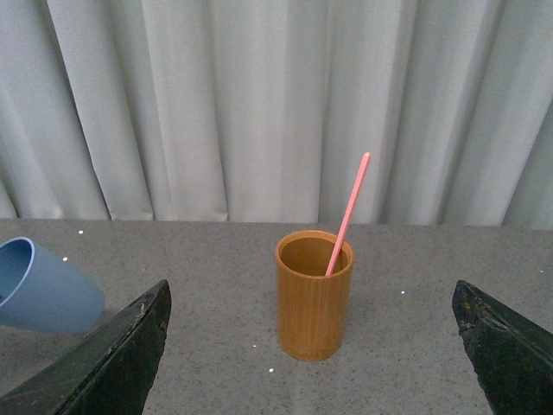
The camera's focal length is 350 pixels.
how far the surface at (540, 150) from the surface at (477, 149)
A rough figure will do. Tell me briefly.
Roughly 0.10 m.
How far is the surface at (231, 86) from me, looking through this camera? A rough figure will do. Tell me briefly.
Roughly 0.55 m.
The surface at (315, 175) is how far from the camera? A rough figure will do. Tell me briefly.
Looks like 0.61 m.
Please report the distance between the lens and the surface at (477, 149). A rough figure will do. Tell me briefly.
Roughly 0.62 m.
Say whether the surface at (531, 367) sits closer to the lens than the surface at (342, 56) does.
yes
